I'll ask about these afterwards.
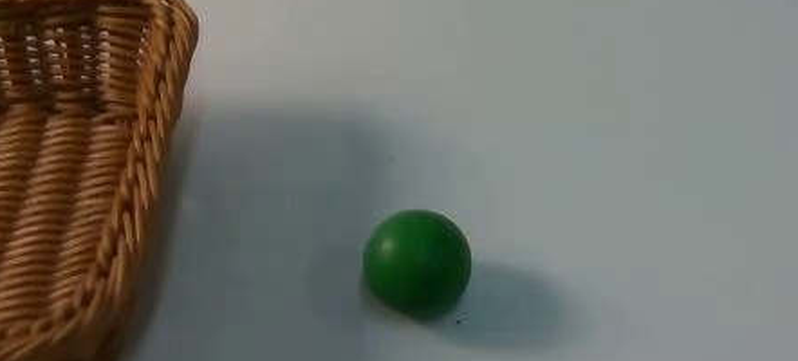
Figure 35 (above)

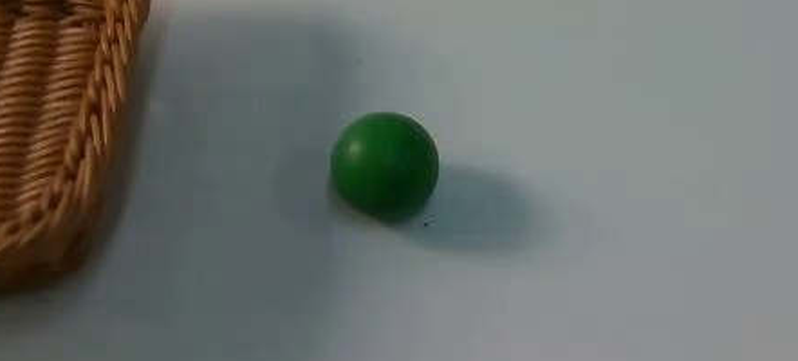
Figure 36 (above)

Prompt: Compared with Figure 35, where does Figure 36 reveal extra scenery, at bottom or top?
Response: bottom

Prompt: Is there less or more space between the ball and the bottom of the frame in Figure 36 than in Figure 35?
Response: more

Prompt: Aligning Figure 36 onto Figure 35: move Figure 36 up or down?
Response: down

